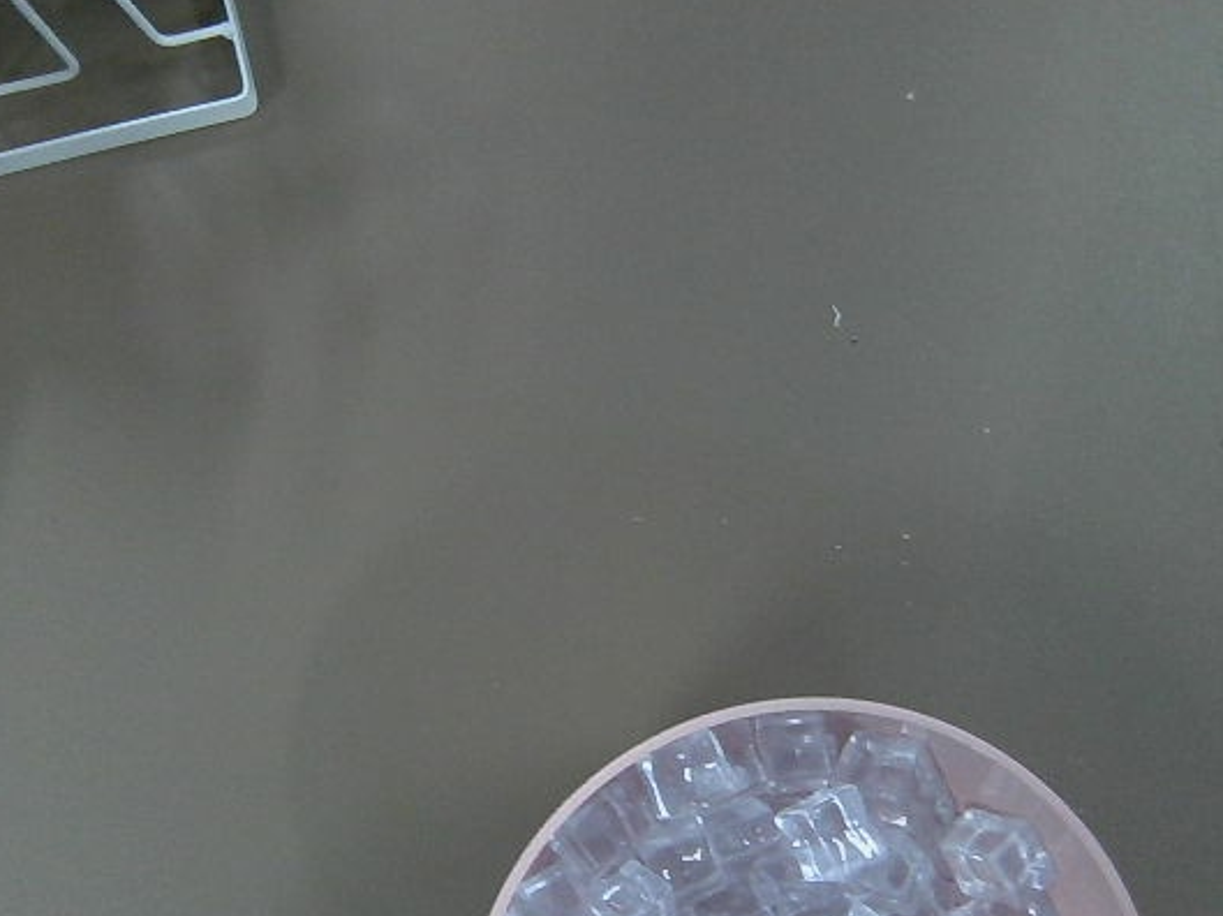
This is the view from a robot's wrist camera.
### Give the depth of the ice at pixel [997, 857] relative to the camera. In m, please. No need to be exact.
0.33 m

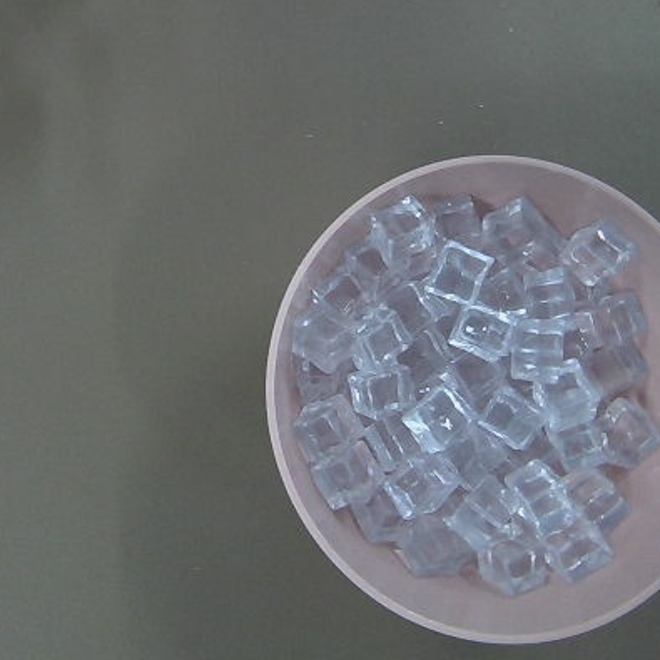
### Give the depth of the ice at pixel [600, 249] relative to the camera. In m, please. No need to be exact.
0.36 m

